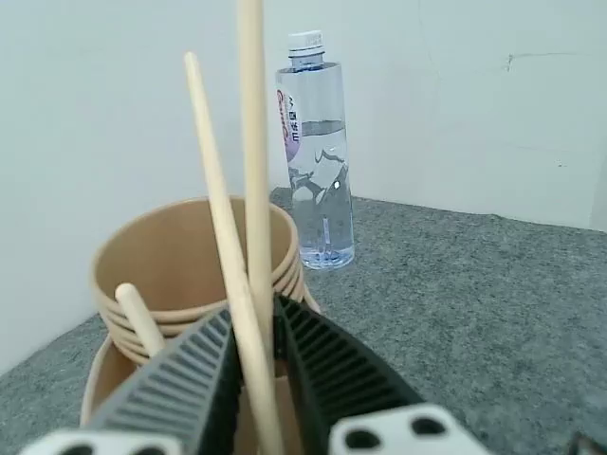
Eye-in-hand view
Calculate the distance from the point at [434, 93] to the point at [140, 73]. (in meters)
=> Roughly 0.368 m
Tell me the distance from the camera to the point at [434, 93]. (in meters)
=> Roughly 0.561 m
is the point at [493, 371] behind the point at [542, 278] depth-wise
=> No
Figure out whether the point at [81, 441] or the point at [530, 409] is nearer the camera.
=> The point at [81, 441]
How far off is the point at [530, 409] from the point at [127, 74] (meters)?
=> Roughly 0.519 m
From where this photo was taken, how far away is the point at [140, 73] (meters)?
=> Roughly 0.515 m
